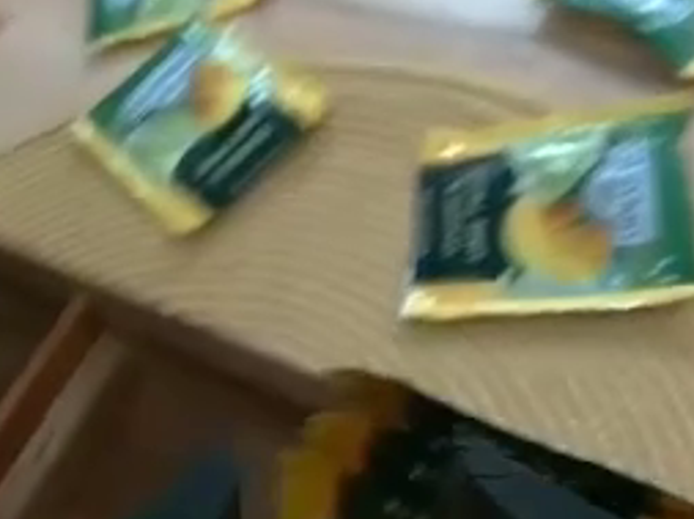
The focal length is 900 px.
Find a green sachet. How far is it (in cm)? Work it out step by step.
Position in the image: (555, 193)
Endpoints: (418, 222), (688, 198)
Span in the image = sqrt((688 - 418)^2 + (222 - 198)^2) = 271 px
Actual span: about 7.1 cm
Distance = focal length * actual span / span in the image = 900 * 7.1 / 271 = 23.6 cm
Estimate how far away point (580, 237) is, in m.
0.23
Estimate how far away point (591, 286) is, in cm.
22.7
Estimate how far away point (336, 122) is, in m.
0.29
